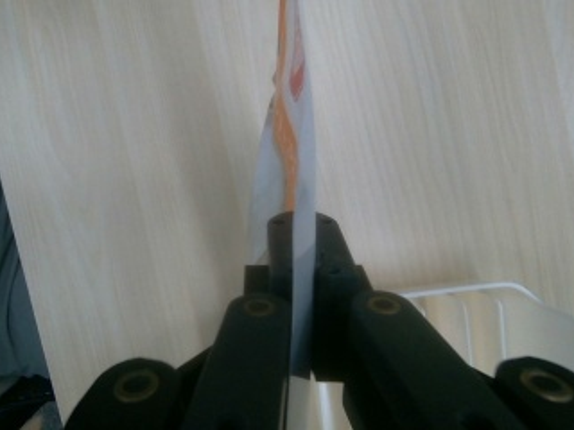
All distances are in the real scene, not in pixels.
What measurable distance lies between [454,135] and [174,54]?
9.63 inches

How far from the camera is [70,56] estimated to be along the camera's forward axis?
31.0 cm

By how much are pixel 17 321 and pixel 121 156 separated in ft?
0.672

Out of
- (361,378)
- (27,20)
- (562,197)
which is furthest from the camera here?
(562,197)

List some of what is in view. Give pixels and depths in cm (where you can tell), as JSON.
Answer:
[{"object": "tray", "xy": [513, 314], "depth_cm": 29.6}, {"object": "pouch", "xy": [287, 151]}]

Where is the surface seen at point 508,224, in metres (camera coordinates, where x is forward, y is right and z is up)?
(0.346, 0.190, -0.008)

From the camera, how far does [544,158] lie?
0.346 metres

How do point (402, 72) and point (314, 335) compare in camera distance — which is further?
point (402, 72)

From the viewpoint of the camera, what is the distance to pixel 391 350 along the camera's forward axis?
0.202 ft

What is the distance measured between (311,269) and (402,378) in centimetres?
3.5

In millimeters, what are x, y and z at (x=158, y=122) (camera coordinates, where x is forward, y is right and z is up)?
(318, -107, 77)

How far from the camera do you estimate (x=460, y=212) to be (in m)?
0.342

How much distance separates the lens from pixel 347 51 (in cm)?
32.9

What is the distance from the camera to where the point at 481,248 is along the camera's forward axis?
345mm

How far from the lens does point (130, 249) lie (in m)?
0.318

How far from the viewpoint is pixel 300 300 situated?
0.271ft

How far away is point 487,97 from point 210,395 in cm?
36.2
